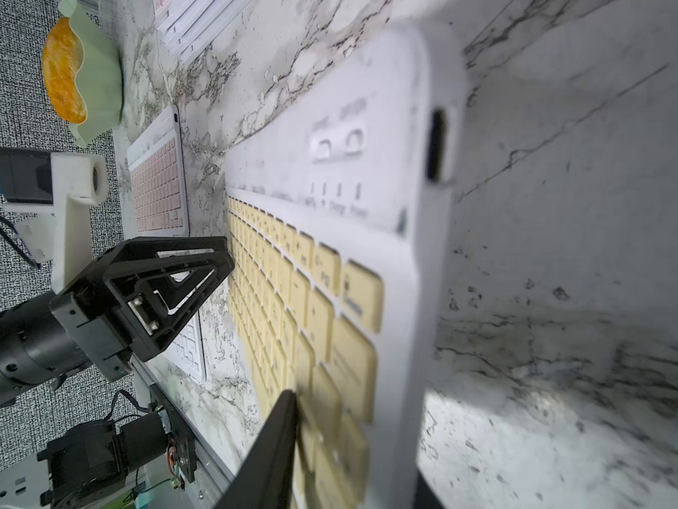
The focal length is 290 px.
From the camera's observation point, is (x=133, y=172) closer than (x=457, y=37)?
No

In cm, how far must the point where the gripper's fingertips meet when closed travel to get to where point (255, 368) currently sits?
7.9

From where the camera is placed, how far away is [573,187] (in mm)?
95

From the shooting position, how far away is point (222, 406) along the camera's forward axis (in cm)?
32.7

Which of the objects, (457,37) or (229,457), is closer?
(457,37)

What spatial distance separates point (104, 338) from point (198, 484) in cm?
34.8

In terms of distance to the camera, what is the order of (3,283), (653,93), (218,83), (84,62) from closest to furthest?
(653,93) → (218,83) → (84,62) → (3,283)

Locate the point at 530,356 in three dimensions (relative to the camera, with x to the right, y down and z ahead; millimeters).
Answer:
(72, 35, 110)

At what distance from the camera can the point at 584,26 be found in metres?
0.088

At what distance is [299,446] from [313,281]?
0.048m

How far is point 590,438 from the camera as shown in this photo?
10.0 centimetres

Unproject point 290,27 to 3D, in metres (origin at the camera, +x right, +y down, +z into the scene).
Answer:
(-0.032, -0.138, 0.181)

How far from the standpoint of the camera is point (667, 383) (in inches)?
3.40

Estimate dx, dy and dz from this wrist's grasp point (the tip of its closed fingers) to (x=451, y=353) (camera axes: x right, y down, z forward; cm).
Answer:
(5.2, -0.7, 3.5)

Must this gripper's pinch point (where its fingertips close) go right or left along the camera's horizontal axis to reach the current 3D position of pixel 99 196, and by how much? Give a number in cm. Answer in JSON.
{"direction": "left", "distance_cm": 16.1}

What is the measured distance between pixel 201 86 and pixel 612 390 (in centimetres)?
35.4

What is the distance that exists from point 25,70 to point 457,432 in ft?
3.014

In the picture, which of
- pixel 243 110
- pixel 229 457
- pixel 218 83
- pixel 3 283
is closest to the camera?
pixel 243 110

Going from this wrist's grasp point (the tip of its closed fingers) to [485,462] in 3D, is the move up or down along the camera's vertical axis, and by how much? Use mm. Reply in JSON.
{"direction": "down", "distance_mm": 34}

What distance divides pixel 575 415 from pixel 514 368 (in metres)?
0.021

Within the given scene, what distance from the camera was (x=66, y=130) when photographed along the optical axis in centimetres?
60.3

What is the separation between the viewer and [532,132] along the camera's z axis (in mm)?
100

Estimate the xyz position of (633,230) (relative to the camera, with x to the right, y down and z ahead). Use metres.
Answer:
(0.088, -0.007, 0.087)

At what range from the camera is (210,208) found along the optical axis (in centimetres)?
29.4

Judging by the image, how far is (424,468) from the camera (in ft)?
0.482

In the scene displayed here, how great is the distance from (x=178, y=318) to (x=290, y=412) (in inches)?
6.70

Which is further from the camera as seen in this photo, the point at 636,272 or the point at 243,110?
the point at 243,110
